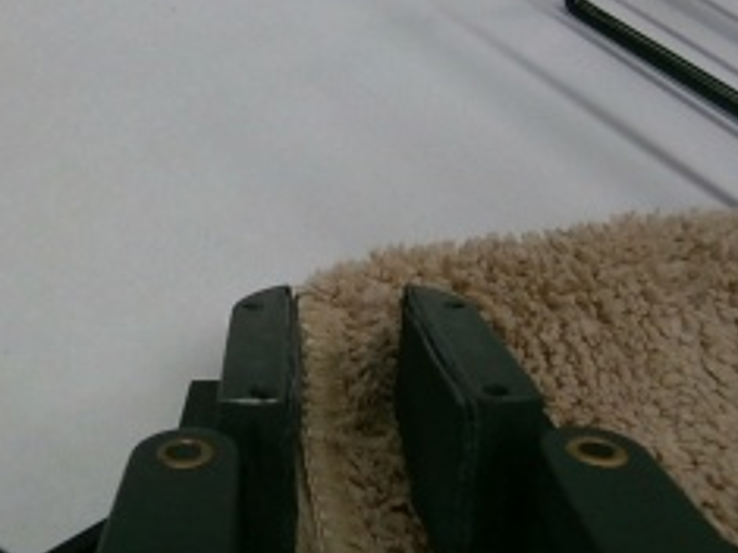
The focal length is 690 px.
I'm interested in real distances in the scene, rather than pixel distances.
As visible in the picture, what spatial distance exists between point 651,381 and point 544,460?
3.9 centimetres

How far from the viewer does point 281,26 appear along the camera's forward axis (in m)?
0.17

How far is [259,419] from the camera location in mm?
71

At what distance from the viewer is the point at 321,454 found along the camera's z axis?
8.8cm

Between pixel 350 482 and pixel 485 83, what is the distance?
111 mm

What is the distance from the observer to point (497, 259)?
4.23 inches

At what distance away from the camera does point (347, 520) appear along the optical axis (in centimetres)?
8.4

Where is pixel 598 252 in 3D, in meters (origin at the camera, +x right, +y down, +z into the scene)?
(0.034, -0.003, 0.108)

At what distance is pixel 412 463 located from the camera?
0.286ft

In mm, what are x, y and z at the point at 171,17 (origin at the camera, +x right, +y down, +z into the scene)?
(-49, -63, 164)

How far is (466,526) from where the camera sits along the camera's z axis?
2.89 inches

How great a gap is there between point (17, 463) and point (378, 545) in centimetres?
6.3

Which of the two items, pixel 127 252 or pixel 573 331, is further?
pixel 127 252

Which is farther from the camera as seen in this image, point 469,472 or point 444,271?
point 444,271

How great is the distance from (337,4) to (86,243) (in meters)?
0.09

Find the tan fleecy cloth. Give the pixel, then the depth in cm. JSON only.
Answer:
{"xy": [727, 347], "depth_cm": 10.4}

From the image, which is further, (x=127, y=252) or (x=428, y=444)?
(x=127, y=252)

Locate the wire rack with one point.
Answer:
(723, 83)

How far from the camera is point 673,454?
0.314 ft
